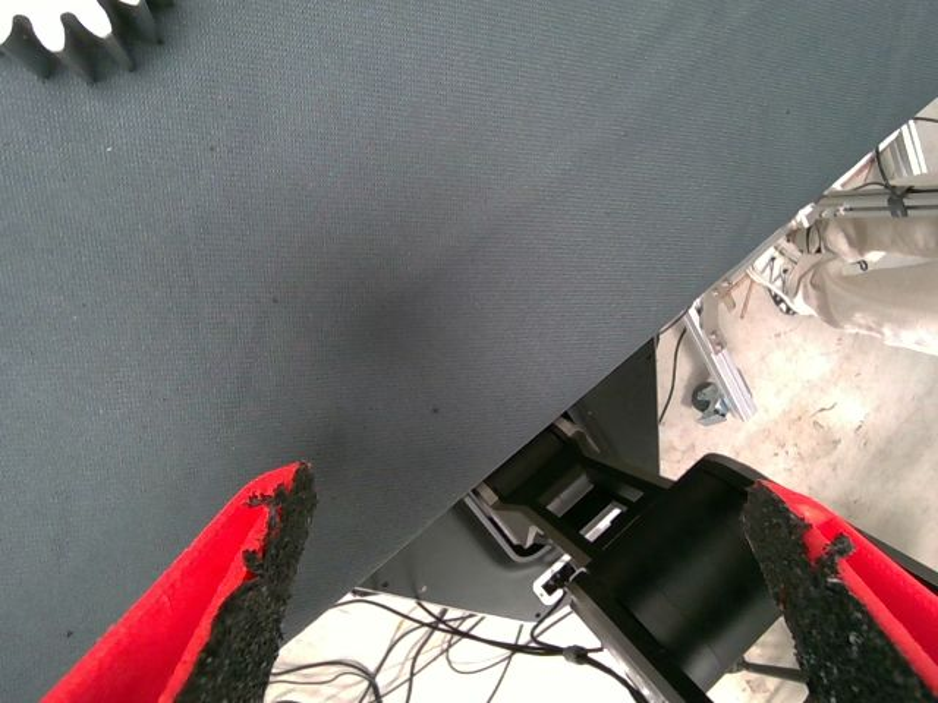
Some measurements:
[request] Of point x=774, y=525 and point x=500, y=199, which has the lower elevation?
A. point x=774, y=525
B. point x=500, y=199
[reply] B
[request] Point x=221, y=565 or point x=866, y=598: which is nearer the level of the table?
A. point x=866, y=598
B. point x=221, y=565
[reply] B
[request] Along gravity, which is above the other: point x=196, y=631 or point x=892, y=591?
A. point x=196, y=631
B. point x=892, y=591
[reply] B
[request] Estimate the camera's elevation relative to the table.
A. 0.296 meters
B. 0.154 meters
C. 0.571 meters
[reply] B
